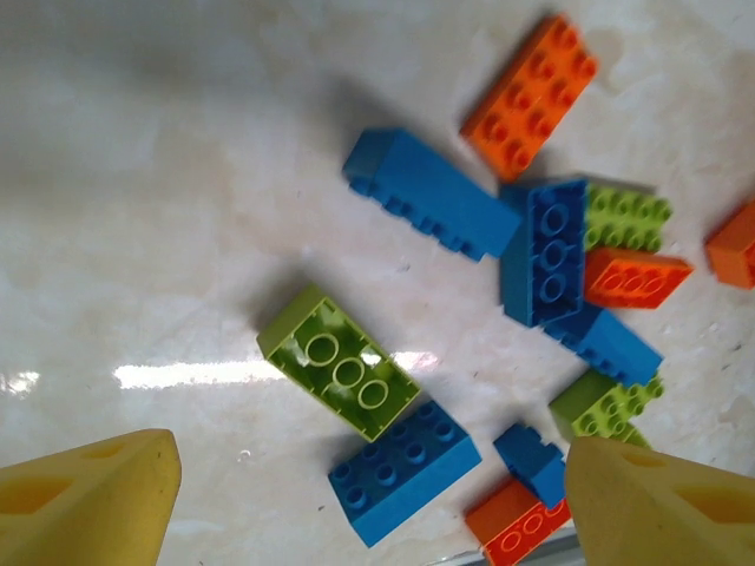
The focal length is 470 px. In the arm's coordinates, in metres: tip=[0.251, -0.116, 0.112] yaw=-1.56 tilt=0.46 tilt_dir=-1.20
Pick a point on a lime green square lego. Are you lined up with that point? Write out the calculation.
Lime green square lego: at (313, 342)
Going straight down, the gripper lands at: (263, 303)
Gap right in the image ≈ 0.016 m
Gap up in the image ≈ -0.014 m
Image right, in the arm's axes = (cos(yaw), sin(yaw)) = (cos(-1.56), sin(-1.56)) = (0.011, -1.000)
Image up, in the arm's axes = (-sin(yaw), cos(yaw)) = (1.000, 0.011)
Move = gap right · image right + gap up · image up = 0.016 · (0.011, -1.000) + (-0.014) · (1.000, 0.011) = (-0.014, -0.016) m
Target = tip + move = (0.251, -0.116) + (-0.014, -0.016) = (0.237, -0.132) m
Length of the move = √((-0.014)² + (-0.016)²) = 0.021 m
Lined up (within 0.02 m)? 0.021 ≥ 0.02, so no
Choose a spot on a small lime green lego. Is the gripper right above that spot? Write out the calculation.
Small lime green lego: at (596, 406)
Going straight down, the gripper lands at: (263, 303)
Gap right in the image ≈ 0.173 m
Gap up in the image ≈ -0.078 m
Image right, in the arm's axes = (cos(yaw), sin(yaw)) = (cos(-1.56), sin(-1.56)) = (0.011, -1.000)
Image up, in the arm's axes = (-sin(yaw), cos(yaw)) = (1.000, 0.011)
Move = gap right · image right + gap up · image up = 0.173 · (0.011, -1.000) + (-0.078) · (1.000, 0.011) = (-0.076, -0.174) m
Target = tip + move = (0.251, -0.116) + (-0.076, -0.174) = (0.175, -0.290) m
Length of the move = √((-0.076)² + (-0.174)²) = 0.190 m
Lined up (within 0.02 m)? 0.190 ≥ 0.02, so no
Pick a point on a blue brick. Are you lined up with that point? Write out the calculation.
Blue brick: at (399, 472)
Going straight down, the gripper lands at: (263, 303)
Gap right in the image ≈ 0.049 m
Gap up in the image ≈ -0.078 m
Image right, in the arm's axes = (cos(yaw), sin(yaw)) = (cos(-1.56), sin(-1.56)) = (0.011, -1.000)
Image up, in the arm's axes = (-sin(yaw), cos(yaw)) = (1.000, 0.011)
Move = gap right · image right + gap up · image up = 0.049 · (0.011, -1.000) + (-0.078) · (1.000, 0.011) = (-0.077, -0.050) m
Target = tip + move = (0.251, -0.116) + (-0.077, -0.050) = (0.174, -0.166) m
Length of the move = √((-0.077)² + (-0.050)²) = 0.092 m
Lined up (within 0.02 m)? 0.092 ≥ 0.02, so no
